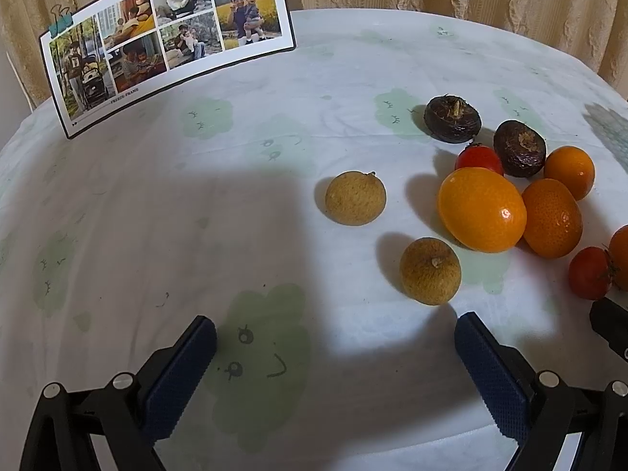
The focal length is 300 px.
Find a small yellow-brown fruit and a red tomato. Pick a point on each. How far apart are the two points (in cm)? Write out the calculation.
Small yellow-brown fruit: at (355, 199), depth ≈ 13.0 cm
Red tomato: at (478, 156), depth ≈ 14.1 cm
Offset across the image ≈ 7.3 cm
Depth offset = 14.1 - 13.0 = 1.1 cm
Straight-line distance = √(offset across the image² + depth offset²) = √(7.3² + 1.1²) = 7.4 cm
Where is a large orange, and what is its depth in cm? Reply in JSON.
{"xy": [480, 208], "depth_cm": 11.4}
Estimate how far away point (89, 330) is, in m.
0.109
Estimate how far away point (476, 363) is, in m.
0.088
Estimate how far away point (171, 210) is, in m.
0.153
